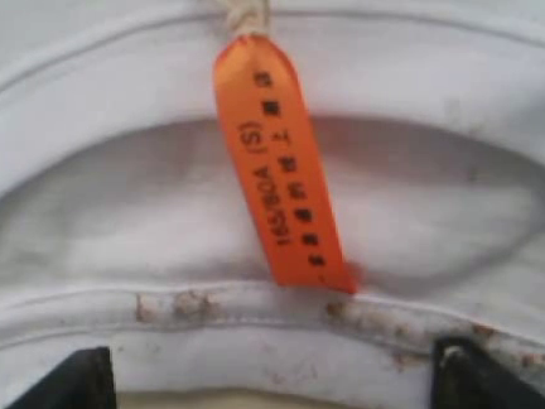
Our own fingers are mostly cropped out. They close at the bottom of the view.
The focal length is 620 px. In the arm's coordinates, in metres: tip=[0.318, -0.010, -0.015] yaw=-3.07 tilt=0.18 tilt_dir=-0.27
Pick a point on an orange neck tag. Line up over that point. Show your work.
Orange neck tag: pixel (265, 123)
Going straight down, the gripper lands at: (279, 371)
Offset right in the image ~ -0.001 m
Offset up in the image ~ 0.052 m
Image right, in the arm's axes = (cos(yaw), sin(yaw)) = (cos(-3.07), sin(-3.07)) = (-0.997, -0.072)
Image up, in the arm's axes = (-sin(yaw), cos(yaw)) = (0.072, -0.997)
Move = offset right * image right + offset up * image up = -0.001 * (-0.997, -0.072) + 0.052 * (0.072, -0.997) = (0.005, -0.052) m
Target = tip + move = (0.318, -0.010) + (0.005, -0.052) = (0.323, -0.062) m
Length of the move = sqrt(0.005**2 + (-0.052)**2) = 0.052 m
Lined up already (within 0.02 m)? 0.052 >= 0.02, so no
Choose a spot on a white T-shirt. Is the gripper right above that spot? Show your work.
White T-shirt: pixel (56, 211)
Going straight down, the gripper lands at: (279, 371)
Offset right in the image ~ -0.043 m
Offset up in the image ~ 0.033 m
Image right, in the arm's axes = (cos(yaw), sin(yaw)) = (cos(-3.07), sin(-3.07)) = (-0.997, -0.072)
Image up, in the arm's axes = (-sin(yaw), cos(yaw)) = (0.072, -0.997)
Move = offset right * image right + offset up * image up = -0.043 * (-0.997, -0.072) + 0.033 * (0.072, -0.997) = (0.045, -0.030) m
Target = tip + move = (0.318, -0.010) + (0.045, -0.030) = (0.363, -0.040) m
Length of the move = sqrt(0.045**2 + (-0.030)**2) = 0.054 m
Lined up (within 0.02 m)? 0.054 >= 0.02, so no
